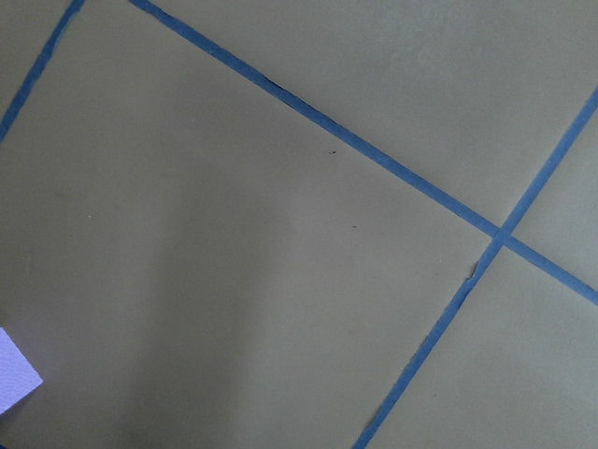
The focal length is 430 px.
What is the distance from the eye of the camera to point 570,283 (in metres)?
0.37

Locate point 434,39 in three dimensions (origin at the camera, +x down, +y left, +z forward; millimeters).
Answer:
(-150, -110, 353)

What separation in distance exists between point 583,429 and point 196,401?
341 millimetres

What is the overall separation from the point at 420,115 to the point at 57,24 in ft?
1.01

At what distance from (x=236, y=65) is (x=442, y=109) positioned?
0.569 ft

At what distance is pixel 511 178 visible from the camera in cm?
36.1

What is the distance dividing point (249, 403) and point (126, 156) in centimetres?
23.6

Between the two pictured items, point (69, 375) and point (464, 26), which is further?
point (69, 375)

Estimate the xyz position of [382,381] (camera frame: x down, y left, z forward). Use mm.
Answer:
(137, -71, 375)

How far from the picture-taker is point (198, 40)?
1.160 ft

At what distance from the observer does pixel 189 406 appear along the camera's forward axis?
1.237 feet

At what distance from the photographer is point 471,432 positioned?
14.89 inches

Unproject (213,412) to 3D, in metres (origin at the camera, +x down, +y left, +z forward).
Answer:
(0.165, 0.076, 0.378)

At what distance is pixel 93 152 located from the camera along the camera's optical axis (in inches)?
14.19

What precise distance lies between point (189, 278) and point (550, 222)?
12.19 inches

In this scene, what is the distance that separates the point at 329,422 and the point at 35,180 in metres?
0.33

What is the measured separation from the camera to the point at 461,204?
1.190 ft

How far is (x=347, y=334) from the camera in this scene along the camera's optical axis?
1.220 ft

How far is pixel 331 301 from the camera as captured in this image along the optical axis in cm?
37.0
